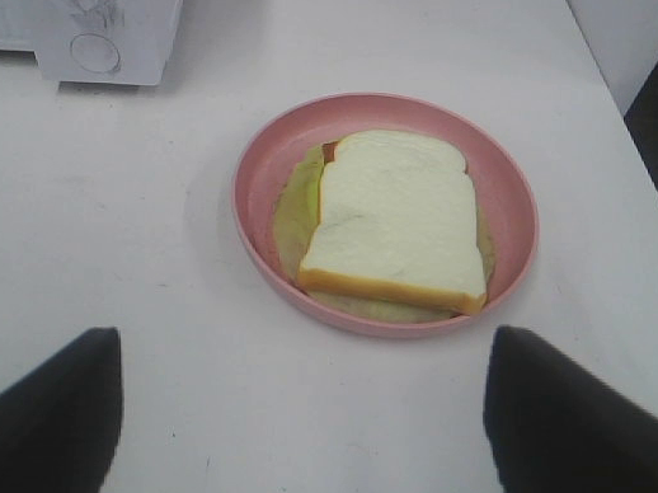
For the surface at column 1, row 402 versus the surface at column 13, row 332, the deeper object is the surface at column 13, row 332.
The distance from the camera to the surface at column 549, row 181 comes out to 19.7 inches.
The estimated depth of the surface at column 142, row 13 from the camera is 17.7 inches.
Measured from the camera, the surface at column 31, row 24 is 17.9 inches away.
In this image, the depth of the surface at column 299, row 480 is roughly 13.7 inches.
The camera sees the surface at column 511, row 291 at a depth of 15.5 inches.
